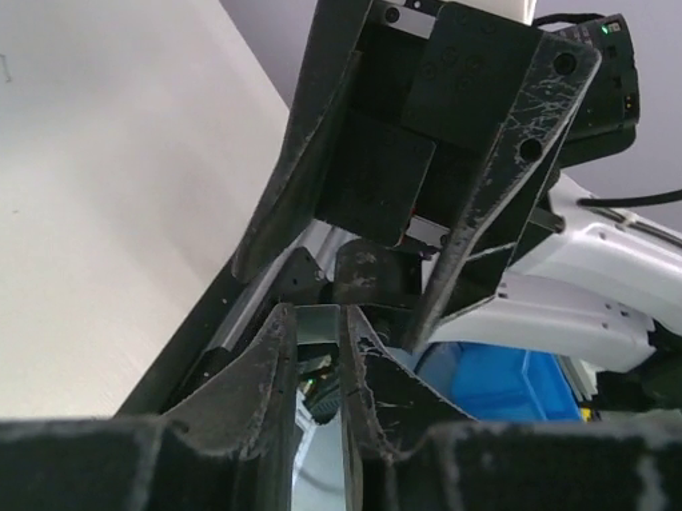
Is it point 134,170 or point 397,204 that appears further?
point 134,170

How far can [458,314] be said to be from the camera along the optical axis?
21.8cm

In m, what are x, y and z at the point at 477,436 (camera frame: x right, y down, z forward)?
(0.008, 0.011, 0.034)

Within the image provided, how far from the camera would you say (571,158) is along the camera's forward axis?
30.7 cm

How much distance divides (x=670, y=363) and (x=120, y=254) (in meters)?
0.424

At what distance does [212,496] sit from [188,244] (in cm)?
44.9

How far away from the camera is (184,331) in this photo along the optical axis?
17.70 inches

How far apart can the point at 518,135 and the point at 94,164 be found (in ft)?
1.088

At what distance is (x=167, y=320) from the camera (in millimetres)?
436

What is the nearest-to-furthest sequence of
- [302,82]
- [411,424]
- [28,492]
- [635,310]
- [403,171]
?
[28,492], [411,424], [302,82], [403,171], [635,310]

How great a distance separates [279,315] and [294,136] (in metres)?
0.088

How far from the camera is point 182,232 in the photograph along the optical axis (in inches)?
18.77

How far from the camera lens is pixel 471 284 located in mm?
224

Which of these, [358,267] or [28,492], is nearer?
[28,492]

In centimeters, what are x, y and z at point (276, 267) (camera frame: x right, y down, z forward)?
(-6.4, 1.2, 56.7)

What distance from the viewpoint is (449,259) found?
0.606ft

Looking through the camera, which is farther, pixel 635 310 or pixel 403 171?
pixel 635 310

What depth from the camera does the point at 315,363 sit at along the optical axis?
21.20 inches

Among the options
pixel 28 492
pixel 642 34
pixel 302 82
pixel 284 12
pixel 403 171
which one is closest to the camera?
pixel 28 492

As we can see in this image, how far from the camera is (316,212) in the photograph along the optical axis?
0.248m

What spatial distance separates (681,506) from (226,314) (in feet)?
1.572

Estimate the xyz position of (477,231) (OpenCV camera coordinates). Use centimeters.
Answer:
(4.4, -0.8, 18.8)

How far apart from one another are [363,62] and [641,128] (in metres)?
0.533
